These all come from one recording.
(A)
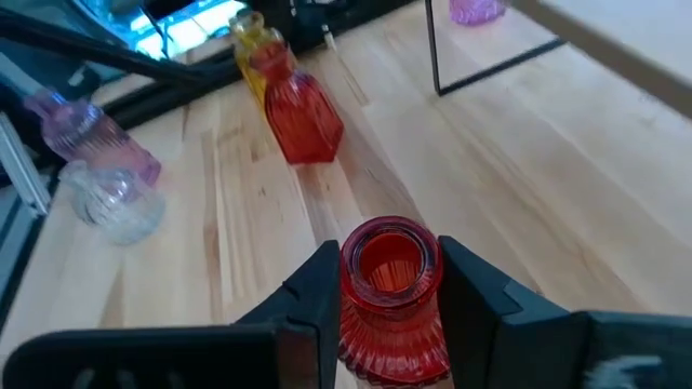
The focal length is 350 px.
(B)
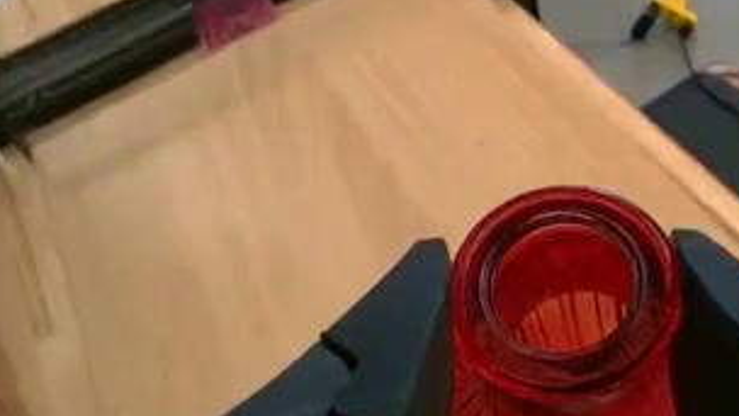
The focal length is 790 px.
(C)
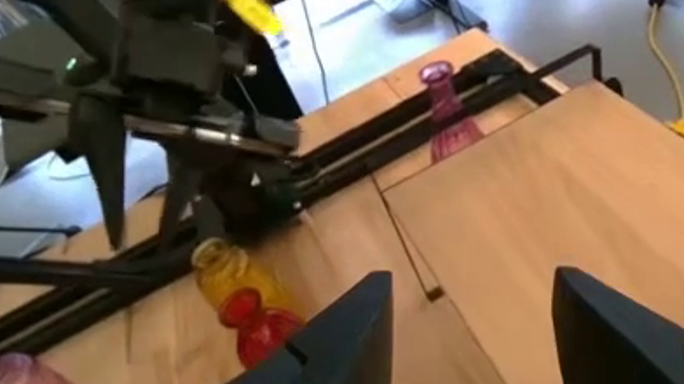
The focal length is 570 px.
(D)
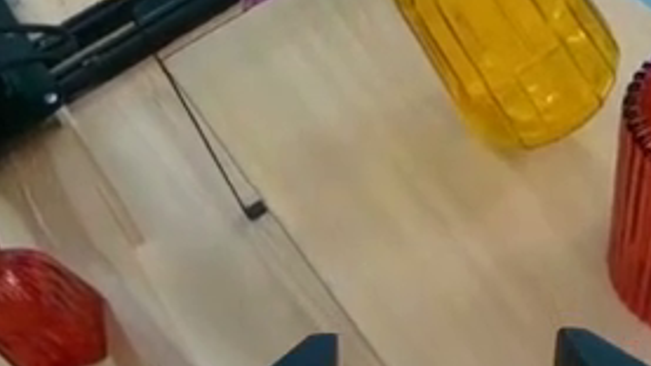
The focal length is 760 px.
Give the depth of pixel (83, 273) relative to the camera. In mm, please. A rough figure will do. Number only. 530
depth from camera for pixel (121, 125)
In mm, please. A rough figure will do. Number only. 612
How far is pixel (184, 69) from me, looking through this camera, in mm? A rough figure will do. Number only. 404
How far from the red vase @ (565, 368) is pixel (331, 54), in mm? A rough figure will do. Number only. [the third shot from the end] 255
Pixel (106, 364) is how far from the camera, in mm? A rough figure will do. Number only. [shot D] 480
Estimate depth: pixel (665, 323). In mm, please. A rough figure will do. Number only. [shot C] 75
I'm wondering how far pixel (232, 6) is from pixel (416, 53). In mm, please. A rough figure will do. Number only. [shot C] 2137
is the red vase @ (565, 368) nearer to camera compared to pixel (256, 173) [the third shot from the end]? Yes.
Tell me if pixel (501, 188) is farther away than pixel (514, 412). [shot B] Yes.
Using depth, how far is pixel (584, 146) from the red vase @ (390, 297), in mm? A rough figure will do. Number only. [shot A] 260
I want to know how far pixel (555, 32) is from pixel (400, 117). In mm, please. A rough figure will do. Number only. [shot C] 1817
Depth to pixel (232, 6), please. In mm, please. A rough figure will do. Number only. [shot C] 368
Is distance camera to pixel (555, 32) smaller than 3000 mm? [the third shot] Yes.
